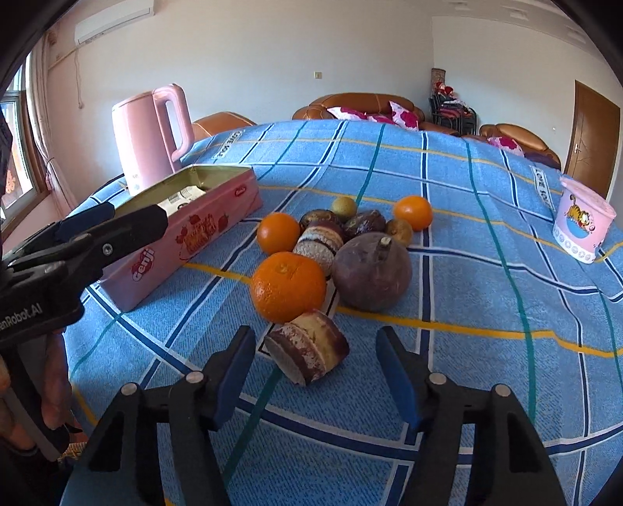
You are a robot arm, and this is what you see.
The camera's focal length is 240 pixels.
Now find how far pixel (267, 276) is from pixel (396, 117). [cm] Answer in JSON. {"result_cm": 309.1}
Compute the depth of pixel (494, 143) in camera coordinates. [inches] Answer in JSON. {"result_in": 84.1}
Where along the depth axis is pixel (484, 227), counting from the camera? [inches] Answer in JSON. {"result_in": 8.3}
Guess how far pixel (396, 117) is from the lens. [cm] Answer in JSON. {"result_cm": 238.1}
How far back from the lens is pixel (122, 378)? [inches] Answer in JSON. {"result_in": 4.4}
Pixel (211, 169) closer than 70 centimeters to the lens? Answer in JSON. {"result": true}
